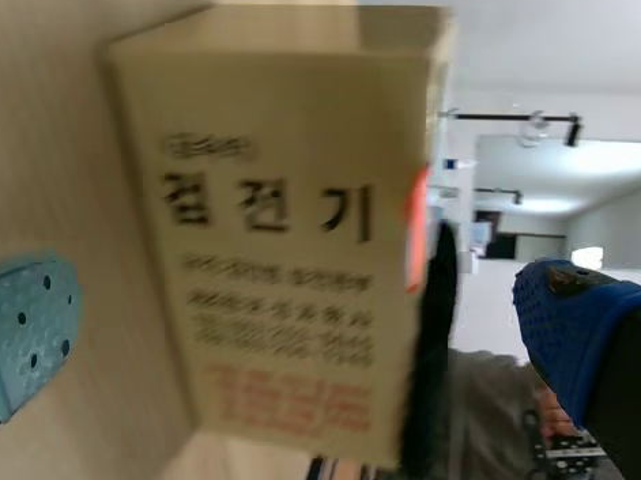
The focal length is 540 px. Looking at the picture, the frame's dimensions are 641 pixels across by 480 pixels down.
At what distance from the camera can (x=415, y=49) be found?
14.8 cm

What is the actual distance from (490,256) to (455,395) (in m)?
1.69

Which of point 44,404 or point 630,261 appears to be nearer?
point 44,404

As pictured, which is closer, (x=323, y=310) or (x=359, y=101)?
(x=359, y=101)

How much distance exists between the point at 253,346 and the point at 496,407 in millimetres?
944

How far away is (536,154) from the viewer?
8.089 feet

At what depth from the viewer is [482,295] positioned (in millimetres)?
2339

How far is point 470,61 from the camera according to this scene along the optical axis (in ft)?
6.94

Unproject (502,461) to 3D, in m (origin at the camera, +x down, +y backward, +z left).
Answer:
(0.431, -0.997, -0.354)

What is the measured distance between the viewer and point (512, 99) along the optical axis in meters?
2.35

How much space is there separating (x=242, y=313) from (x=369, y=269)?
5.5 cm

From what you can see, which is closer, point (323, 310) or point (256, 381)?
point (323, 310)

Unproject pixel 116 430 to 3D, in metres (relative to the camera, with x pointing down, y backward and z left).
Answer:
(0.072, -0.200, 0.077)

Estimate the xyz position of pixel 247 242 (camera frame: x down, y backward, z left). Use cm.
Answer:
(0.1, -18.6, 2.5)

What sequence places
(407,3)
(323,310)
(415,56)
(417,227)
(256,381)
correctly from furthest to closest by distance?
(407,3) → (256,381) → (323,310) → (417,227) → (415,56)

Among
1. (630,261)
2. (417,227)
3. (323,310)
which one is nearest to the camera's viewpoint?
(417,227)

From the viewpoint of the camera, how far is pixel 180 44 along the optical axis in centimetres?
16.1

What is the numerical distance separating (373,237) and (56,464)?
125mm

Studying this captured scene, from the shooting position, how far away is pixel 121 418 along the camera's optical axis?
20.3 cm

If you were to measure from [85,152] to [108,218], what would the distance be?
0.02m

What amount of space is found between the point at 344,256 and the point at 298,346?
46 millimetres

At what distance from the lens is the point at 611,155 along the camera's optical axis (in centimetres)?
232.7

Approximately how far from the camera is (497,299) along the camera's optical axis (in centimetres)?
232.1
